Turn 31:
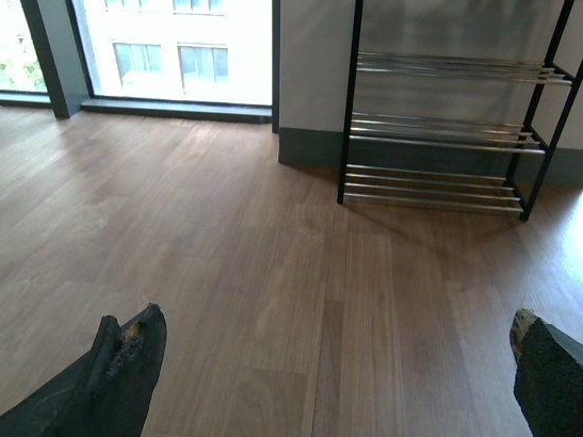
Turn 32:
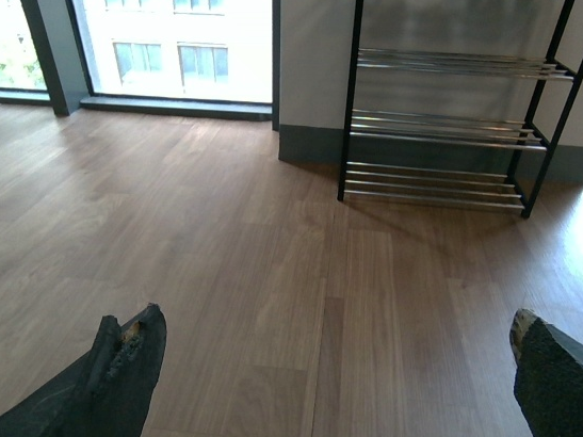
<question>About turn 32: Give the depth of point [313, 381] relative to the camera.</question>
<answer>67.1 cm.</answer>
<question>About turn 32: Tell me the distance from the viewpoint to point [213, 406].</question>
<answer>It's roughly 63.4 cm from the lens.</answer>
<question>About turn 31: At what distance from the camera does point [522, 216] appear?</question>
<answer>Roughly 107.1 cm from the viewpoint.</answer>
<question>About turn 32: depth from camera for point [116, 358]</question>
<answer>Its depth is about 7.8 cm.</answer>
